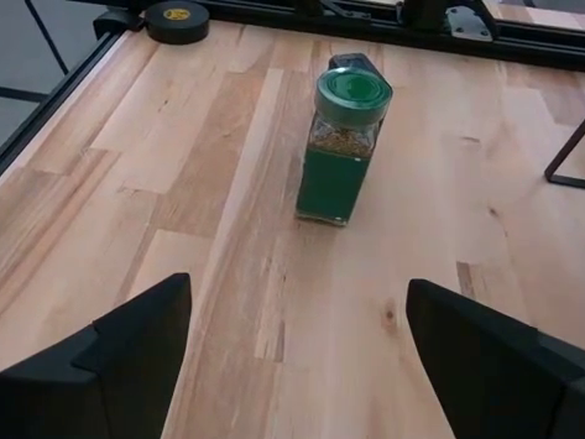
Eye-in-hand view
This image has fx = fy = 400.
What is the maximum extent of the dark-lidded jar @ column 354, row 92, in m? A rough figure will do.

About 0.11 m.

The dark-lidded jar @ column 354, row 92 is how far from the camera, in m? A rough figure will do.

About 0.24 m.

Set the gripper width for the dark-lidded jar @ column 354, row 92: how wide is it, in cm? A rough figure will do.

About 4 cm.

